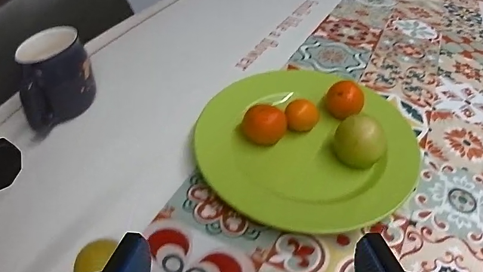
Between the green apple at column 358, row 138 and the dark mug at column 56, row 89, which has the smaller pixel column number, counting from the image's left edge: the green apple or the dark mug?
the dark mug
If one sentence says the dark mug is not left of centre and another says the dark mug is not right of centre, which sentence is correct, the second or the first?
the second
Which side of centre would the green apple appear on in a copy of this photo wrongly mirrored left-to-right twice, left or right?
right
Suppose the wrist-camera picture is spun 180 degrees. Of the dark mug or the green apple, which ends up closer to the image's bottom?
the dark mug
